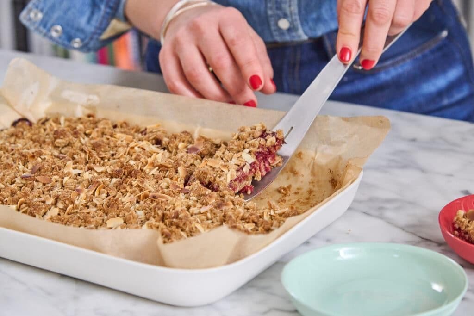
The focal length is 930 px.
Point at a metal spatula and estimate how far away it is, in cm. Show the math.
Location: (308, 112)
Endpoints: (244, 197), (409, 25)
Apparent size = √((409 − 244)² + (197 − 25)²) = 238 px
Actual size ≈ 21.5 cm
Depth = focal length × actual size / apparent size = 930 × 21.5 / 238 = 84.0 cm
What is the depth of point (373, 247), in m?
0.677
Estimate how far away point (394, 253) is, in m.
0.673
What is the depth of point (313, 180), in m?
0.830
